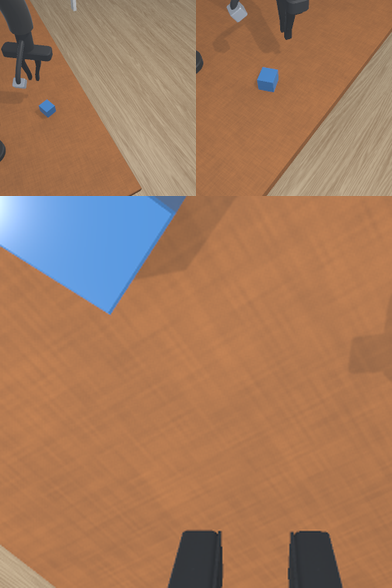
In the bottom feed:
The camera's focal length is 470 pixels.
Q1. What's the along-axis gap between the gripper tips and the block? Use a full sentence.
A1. Only counting the approach direction, the block is forward of the fingertip plane by 5.6 centimetres.

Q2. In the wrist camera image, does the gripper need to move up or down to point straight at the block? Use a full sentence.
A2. To line up on the block, the camera view shows the gripper should go up.

